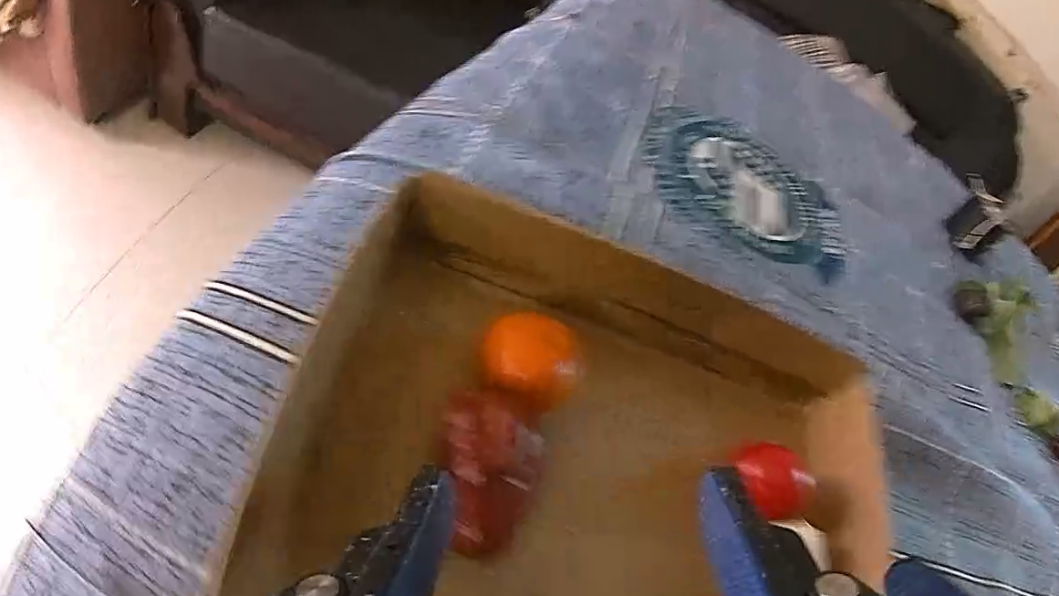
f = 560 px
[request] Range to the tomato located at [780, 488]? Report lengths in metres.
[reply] The depth is 0.183 m.
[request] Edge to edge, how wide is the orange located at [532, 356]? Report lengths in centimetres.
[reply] Maybe 3.1 cm.
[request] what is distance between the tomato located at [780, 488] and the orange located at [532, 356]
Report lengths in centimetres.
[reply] Close to 9.8 cm.
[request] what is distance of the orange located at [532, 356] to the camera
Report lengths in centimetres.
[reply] Looks like 16.6 cm.
